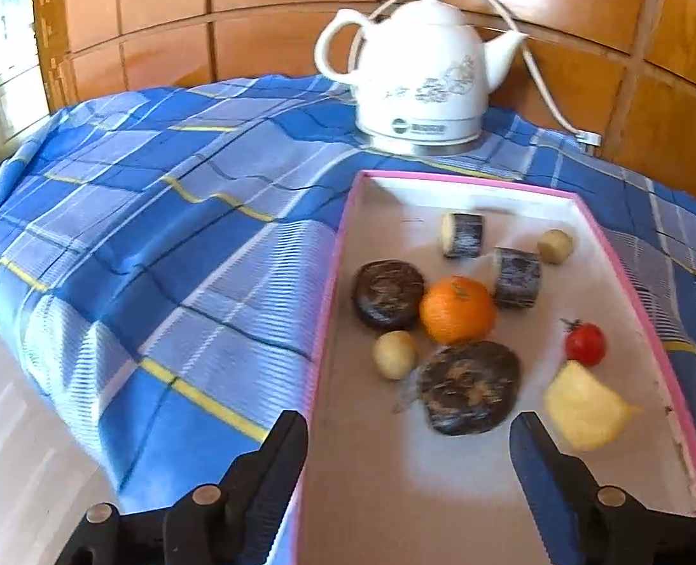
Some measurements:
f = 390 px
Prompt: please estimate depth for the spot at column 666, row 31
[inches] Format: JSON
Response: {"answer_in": 12.0}

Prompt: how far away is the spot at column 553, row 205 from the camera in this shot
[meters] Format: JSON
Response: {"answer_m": 0.298}

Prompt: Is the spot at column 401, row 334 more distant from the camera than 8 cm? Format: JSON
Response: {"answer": true}

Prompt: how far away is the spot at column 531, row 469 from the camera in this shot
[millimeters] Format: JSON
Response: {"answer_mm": 81}

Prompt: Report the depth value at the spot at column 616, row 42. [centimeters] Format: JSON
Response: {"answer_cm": 36.2}

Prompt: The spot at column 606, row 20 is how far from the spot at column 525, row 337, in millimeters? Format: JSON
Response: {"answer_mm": 478}

